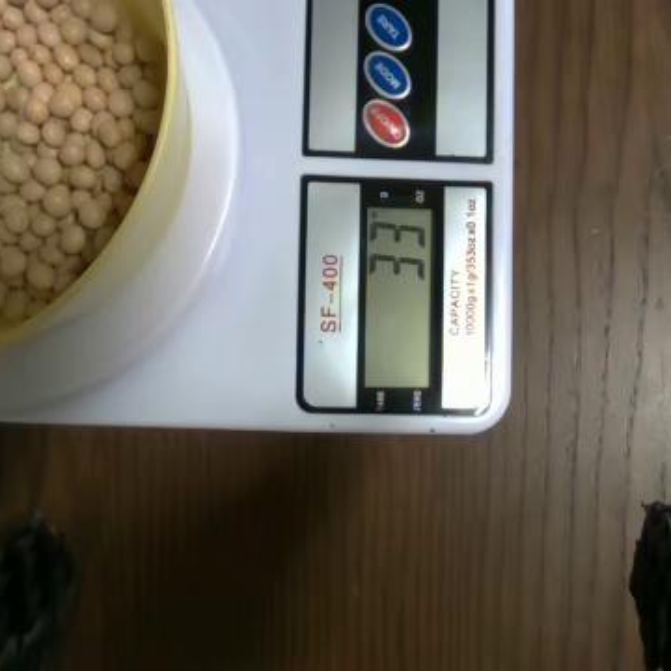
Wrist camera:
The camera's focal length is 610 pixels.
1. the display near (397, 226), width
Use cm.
1.9 cm
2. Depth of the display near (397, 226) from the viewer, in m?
0.176 m
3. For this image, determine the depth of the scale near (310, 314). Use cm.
17.4 cm
